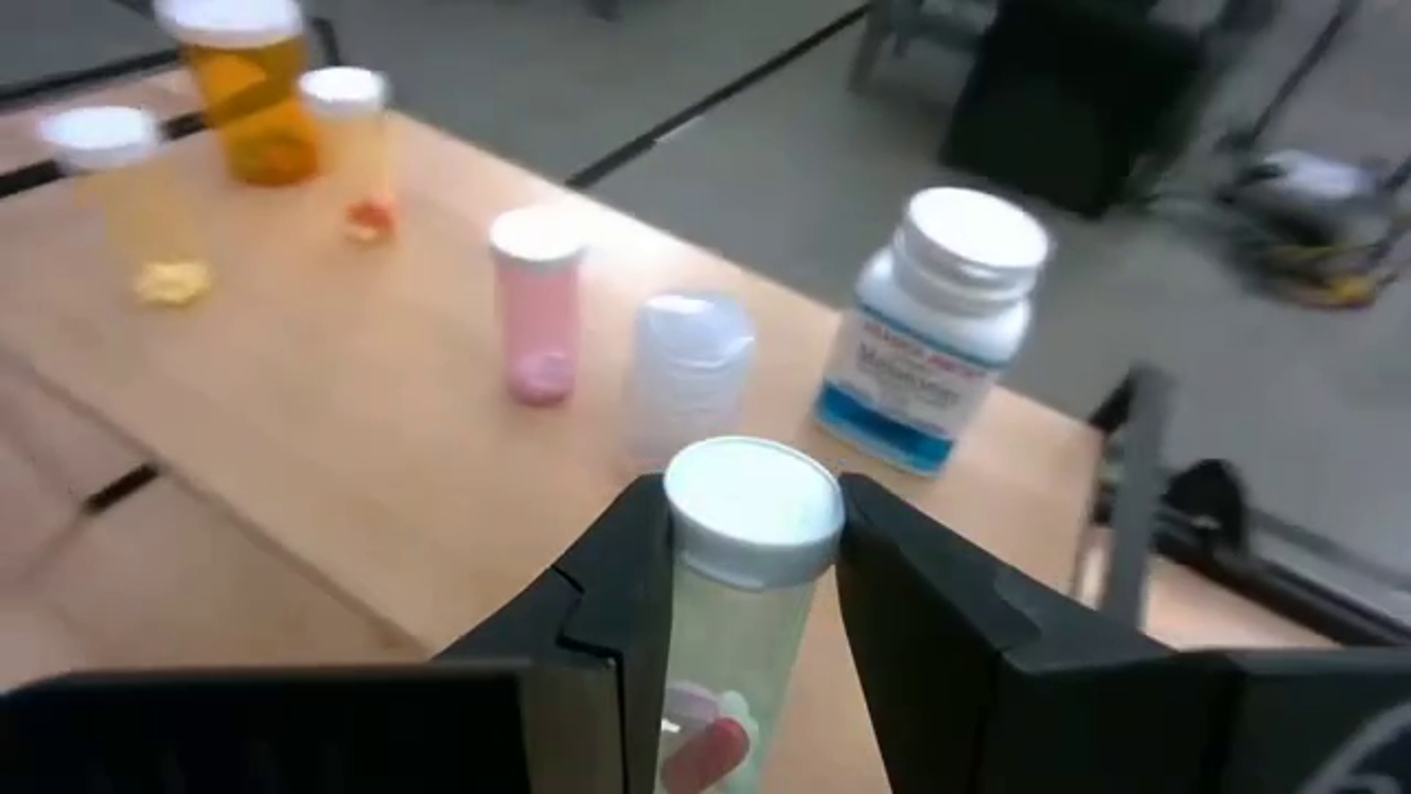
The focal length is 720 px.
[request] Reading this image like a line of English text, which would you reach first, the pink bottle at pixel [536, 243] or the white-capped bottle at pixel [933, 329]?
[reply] the pink bottle
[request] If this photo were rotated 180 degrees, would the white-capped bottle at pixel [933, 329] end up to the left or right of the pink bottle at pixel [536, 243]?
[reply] left
